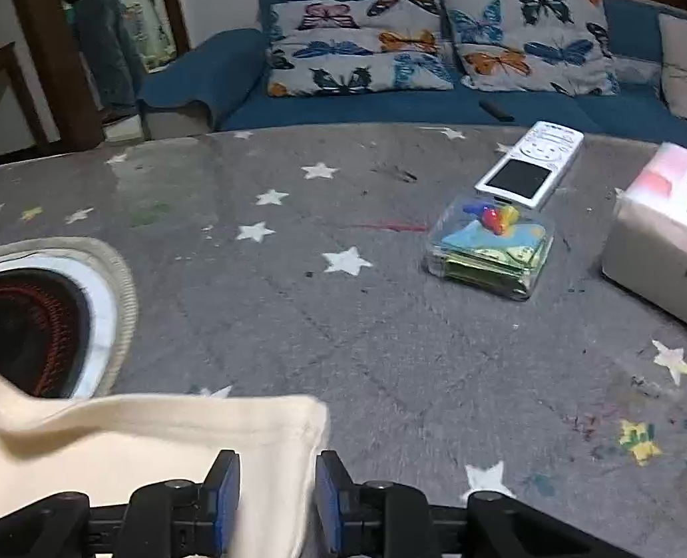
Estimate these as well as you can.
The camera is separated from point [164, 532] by 7.0 cm.
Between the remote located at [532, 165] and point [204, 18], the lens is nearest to the remote located at [532, 165].
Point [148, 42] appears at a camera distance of 345.8 cm.
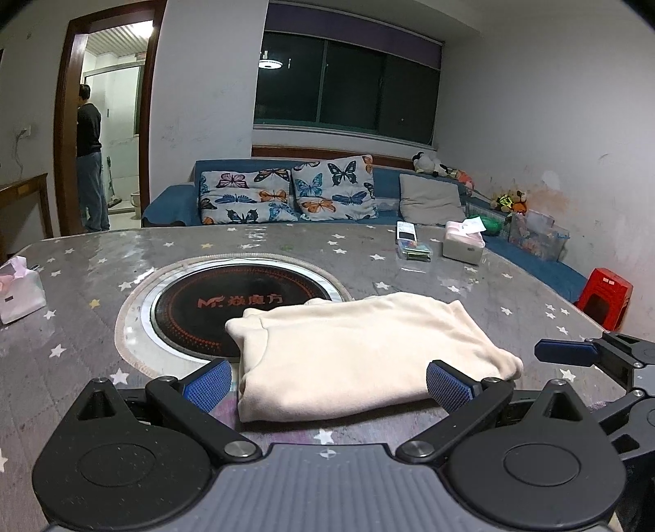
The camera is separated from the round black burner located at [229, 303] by 38.0 cm.
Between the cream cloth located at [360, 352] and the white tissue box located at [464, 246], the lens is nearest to the cream cloth.
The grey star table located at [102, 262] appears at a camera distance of 43.4 cm.
